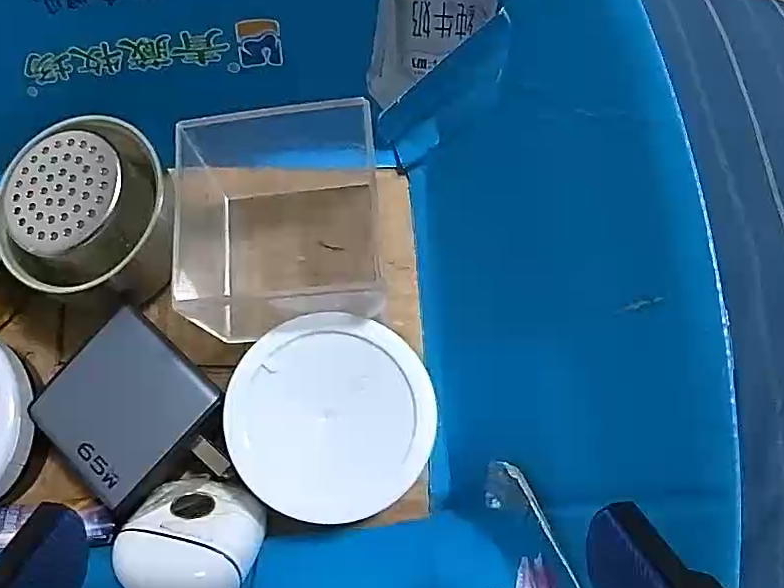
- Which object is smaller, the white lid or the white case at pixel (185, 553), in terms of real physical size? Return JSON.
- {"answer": "white case"}
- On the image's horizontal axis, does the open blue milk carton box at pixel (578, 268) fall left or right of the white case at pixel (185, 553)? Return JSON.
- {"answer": "right"}
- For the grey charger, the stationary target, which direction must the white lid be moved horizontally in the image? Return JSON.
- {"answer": "left"}
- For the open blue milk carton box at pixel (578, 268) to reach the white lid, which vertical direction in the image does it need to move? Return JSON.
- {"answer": "down"}
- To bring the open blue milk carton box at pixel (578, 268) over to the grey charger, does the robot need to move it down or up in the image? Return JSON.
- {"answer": "down"}
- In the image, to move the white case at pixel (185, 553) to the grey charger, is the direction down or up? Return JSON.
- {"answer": "up"}
